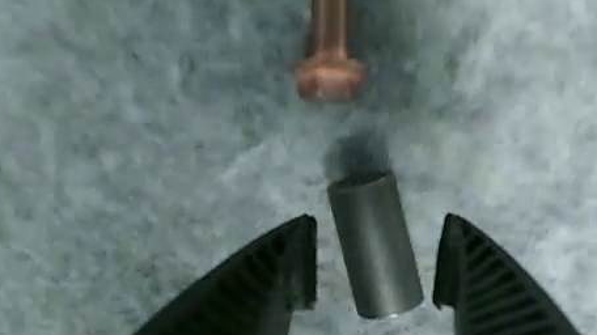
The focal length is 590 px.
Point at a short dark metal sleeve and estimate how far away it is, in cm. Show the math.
Location: (373, 240)
Edge pixels: (341, 252), (409, 235)
Size in the image = √((409 − 341)² + (252 − 235)²) = 70 px
True size ≈ 1.6 cm
Depth = focal length × true size ÷ size in the image = 590 × 1.6 ÷ 70 = 13.5 cm
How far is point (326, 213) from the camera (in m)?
0.16
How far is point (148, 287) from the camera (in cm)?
15.3
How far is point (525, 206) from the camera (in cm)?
15.9
